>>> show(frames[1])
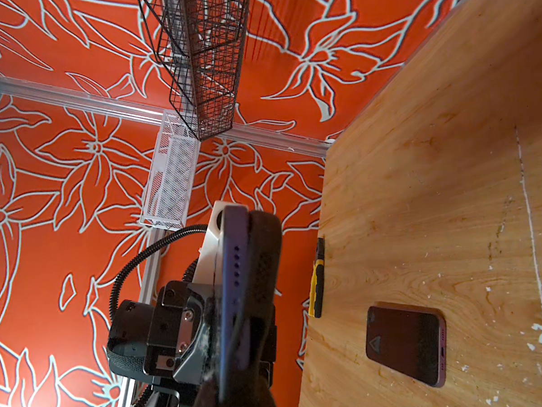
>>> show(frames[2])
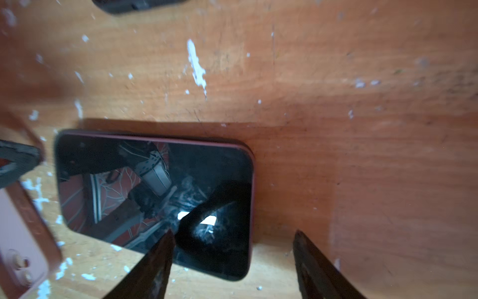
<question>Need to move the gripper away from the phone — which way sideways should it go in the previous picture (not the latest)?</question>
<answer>Left</answer>
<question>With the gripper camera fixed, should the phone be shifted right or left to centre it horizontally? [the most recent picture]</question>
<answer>Right</answer>
